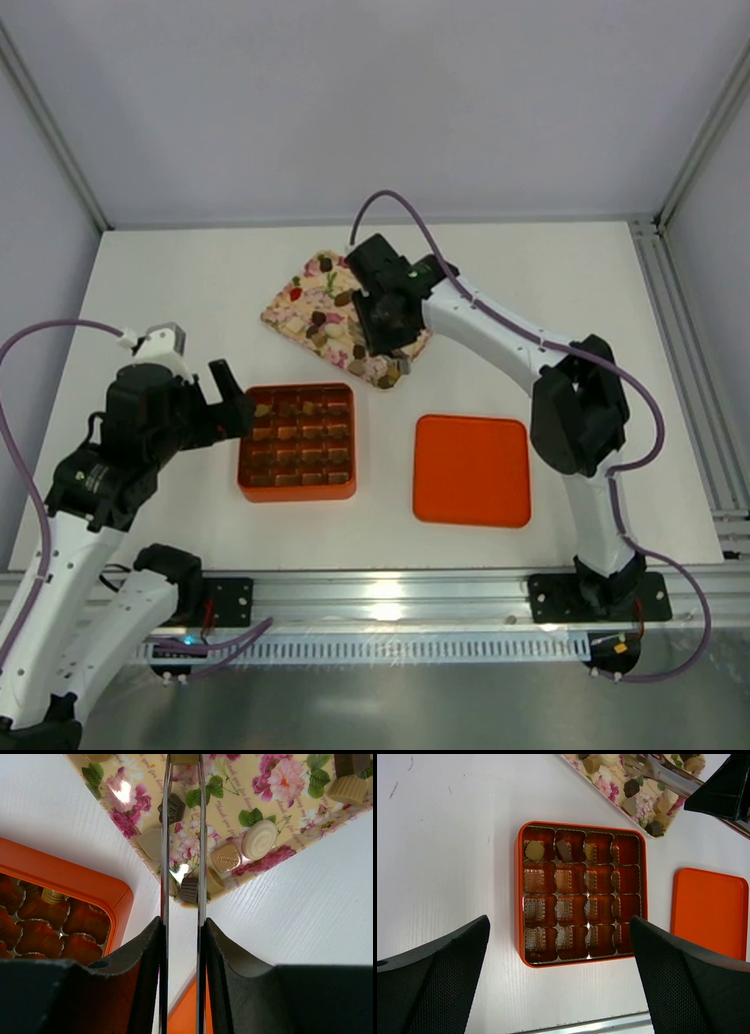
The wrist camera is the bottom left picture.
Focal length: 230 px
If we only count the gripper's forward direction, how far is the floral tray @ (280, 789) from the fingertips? about 11.4 centimetres
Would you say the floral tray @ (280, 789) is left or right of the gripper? right
